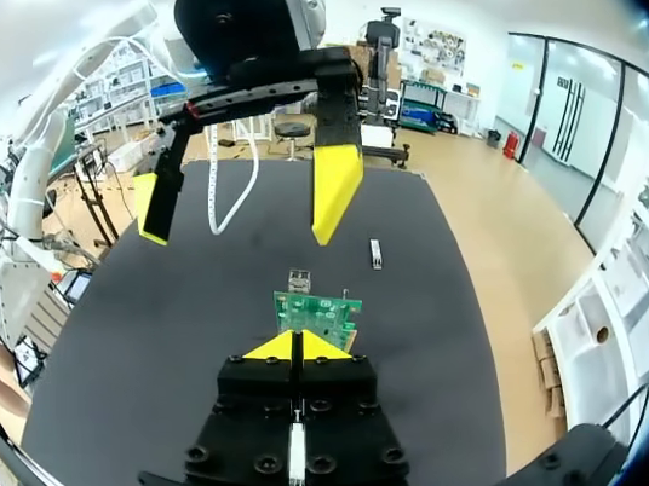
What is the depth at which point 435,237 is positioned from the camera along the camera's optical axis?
1.529 feet

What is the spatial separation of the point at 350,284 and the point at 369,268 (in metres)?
0.046

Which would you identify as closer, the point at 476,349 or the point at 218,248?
the point at 476,349

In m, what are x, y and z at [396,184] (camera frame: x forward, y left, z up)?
(0.604, -0.179, 0.144)

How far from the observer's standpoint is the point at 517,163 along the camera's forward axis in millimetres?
3042

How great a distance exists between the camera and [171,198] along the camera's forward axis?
12.7cm

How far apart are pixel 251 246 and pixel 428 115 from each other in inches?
152.33

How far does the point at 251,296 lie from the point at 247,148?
2.592 meters

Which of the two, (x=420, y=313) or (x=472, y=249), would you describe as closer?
(x=420, y=313)

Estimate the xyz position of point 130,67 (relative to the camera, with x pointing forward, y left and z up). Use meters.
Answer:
(2.814, 3.506, 3.287)

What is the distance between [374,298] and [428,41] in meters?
4.310

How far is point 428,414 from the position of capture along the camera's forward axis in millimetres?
236

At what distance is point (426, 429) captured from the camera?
22.0 centimetres

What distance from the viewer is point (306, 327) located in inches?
8.38

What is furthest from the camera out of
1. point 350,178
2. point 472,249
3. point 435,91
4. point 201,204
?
point 435,91

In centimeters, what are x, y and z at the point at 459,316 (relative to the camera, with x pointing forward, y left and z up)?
(33.9, -20.6, -11.0)

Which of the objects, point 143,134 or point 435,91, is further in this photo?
point 435,91

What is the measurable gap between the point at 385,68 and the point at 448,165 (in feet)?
4.225

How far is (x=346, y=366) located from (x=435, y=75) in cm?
448.4

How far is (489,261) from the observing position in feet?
4.900

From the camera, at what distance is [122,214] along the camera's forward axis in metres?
1.644

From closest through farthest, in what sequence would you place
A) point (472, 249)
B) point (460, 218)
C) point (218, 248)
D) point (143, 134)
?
point (218, 248)
point (472, 249)
point (460, 218)
point (143, 134)

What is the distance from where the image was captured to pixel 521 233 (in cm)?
175.1
